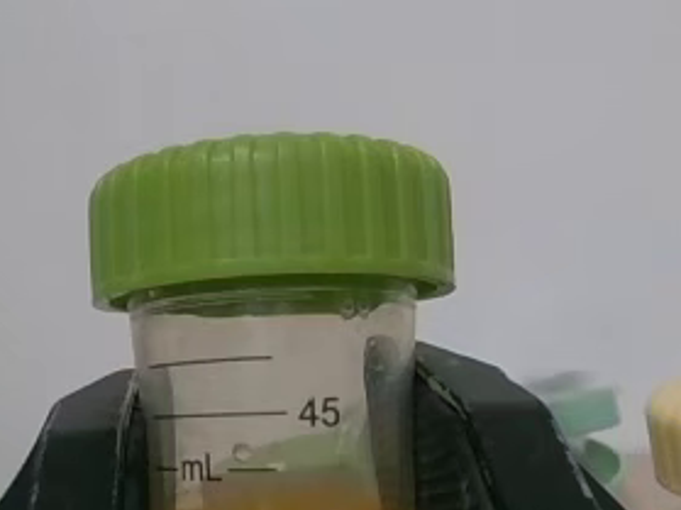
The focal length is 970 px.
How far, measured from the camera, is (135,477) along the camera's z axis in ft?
0.260

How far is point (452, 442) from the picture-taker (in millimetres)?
81

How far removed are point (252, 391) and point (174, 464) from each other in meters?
0.011

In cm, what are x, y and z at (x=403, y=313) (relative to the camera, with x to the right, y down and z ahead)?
(0.6, 0.5, 9.0)

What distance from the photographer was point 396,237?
0.273ft

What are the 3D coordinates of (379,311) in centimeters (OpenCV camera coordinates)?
(0.3, 0.5, 8.7)

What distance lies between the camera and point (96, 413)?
0.273 feet

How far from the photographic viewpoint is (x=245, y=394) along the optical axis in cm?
8.2

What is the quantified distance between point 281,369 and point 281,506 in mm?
12

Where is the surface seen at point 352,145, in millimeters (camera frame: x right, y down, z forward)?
(1, -9, 81)

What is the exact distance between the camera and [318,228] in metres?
0.079

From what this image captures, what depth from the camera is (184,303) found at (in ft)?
0.274

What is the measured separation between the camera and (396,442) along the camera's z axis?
88 mm

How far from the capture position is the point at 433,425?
8.7cm
